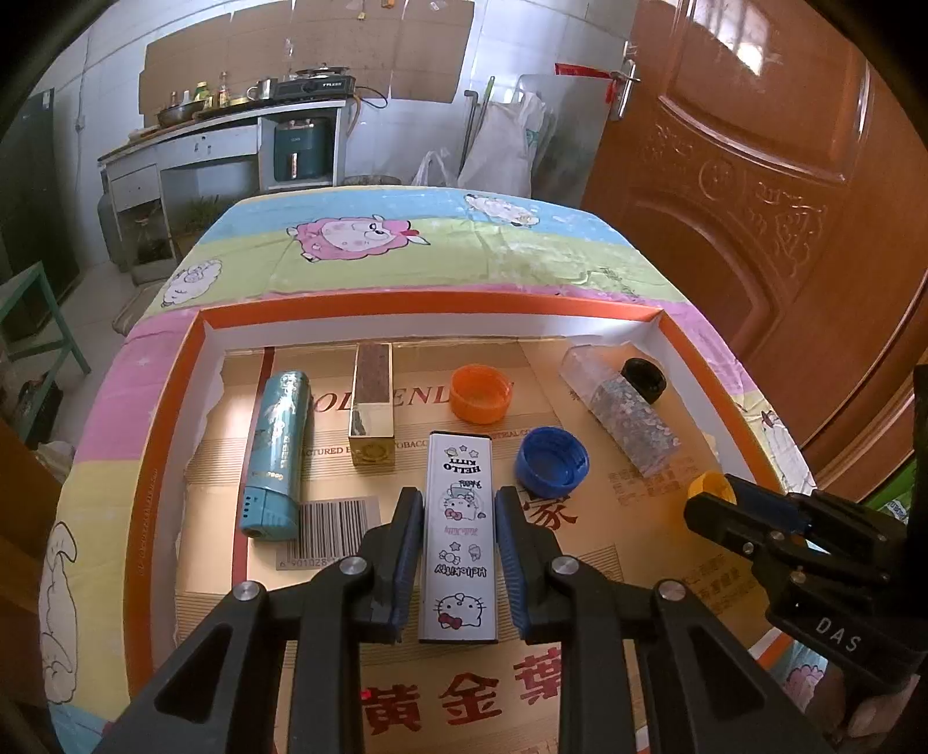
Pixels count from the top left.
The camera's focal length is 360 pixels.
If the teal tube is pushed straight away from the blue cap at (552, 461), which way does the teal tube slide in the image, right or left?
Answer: Left.
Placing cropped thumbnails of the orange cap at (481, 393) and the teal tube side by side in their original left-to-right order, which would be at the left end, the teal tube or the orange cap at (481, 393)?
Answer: The teal tube.
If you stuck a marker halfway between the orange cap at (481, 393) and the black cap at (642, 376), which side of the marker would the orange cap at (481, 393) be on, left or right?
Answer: Left.
